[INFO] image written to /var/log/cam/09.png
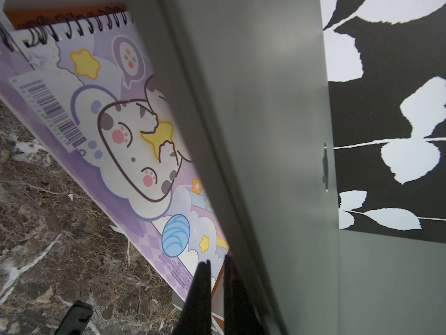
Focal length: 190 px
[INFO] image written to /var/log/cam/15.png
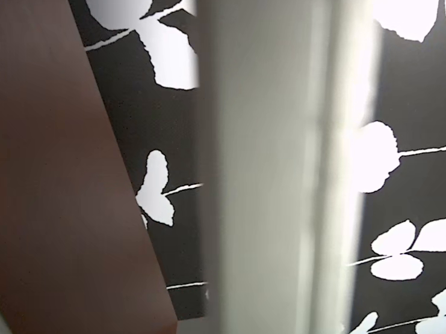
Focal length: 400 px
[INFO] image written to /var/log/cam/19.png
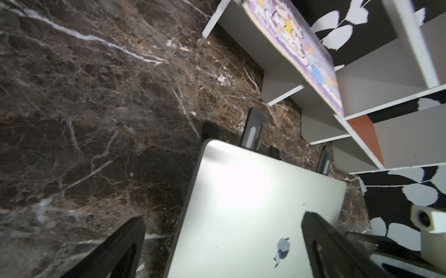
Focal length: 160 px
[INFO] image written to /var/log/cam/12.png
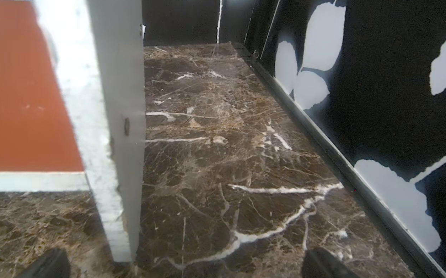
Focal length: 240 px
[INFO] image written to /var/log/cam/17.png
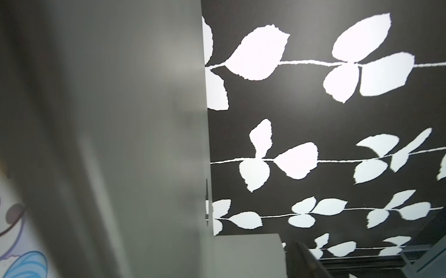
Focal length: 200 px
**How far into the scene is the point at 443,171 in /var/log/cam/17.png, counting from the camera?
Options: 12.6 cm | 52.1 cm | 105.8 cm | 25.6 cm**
52.1 cm

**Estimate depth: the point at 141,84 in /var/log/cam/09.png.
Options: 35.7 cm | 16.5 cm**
16.5 cm

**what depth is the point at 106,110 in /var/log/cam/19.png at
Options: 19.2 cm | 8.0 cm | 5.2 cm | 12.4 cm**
19.2 cm

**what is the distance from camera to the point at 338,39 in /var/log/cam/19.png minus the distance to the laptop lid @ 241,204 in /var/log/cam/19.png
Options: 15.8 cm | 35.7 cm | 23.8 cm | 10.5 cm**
35.7 cm

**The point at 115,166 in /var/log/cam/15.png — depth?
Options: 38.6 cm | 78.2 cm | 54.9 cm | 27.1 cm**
27.1 cm

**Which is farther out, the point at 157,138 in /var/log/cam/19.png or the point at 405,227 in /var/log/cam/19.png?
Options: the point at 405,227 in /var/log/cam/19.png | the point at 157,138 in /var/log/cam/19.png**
the point at 405,227 in /var/log/cam/19.png

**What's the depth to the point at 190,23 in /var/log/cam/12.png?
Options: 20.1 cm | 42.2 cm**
42.2 cm

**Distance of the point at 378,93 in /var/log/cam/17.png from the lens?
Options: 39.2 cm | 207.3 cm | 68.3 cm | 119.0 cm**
39.2 cm

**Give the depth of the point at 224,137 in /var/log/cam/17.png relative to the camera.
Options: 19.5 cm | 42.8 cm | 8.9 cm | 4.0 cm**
42.8 cm

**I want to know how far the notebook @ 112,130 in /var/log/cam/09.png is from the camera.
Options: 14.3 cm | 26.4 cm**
14.3 cm

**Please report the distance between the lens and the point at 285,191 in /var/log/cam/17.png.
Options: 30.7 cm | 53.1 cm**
53.1 cm

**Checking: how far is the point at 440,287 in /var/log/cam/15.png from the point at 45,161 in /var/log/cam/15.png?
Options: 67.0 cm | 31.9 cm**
67.0 cm

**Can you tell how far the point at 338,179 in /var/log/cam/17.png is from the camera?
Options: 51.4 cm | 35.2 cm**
51.4 cm

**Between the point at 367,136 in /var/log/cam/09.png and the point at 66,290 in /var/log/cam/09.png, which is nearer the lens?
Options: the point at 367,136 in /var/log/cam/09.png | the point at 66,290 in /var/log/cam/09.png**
the point at 66,290 in /var/log/cam/09.png

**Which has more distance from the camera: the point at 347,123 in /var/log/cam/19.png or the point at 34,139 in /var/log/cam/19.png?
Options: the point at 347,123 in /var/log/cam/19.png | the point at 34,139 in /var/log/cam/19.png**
the point at 347,123 in /var/log/cam/19.png

